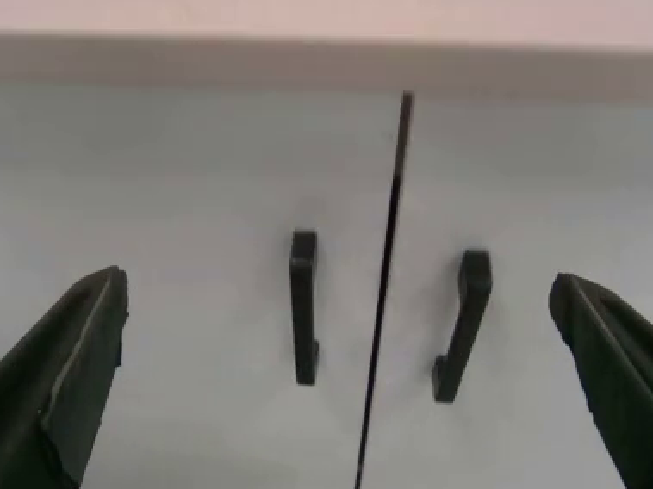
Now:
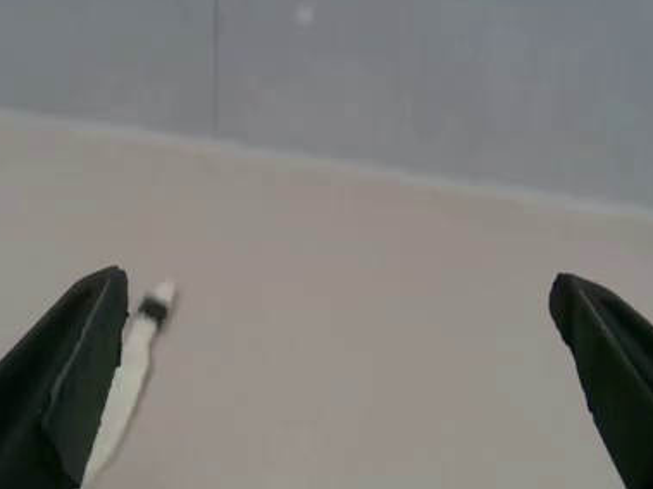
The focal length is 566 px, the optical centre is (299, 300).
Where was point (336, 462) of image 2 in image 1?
out of view
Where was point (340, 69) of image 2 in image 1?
out of view
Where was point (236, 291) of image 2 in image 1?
out of view
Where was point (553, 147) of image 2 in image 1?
out of view
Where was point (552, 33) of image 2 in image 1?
out of view
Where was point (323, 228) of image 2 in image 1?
out of view
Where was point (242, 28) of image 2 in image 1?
out of view
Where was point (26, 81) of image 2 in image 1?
out of view
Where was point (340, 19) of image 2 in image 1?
out of view
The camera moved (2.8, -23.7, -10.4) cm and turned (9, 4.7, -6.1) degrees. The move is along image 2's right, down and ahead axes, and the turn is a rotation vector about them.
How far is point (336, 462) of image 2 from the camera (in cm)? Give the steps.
Same point in image 1: out of view, so can't triangulate
Estimated depth: about 38.1 cm
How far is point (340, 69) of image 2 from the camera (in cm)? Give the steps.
Same point in image 1: out of view, so can't triangulate
Estimated depth: about 65.7 cm
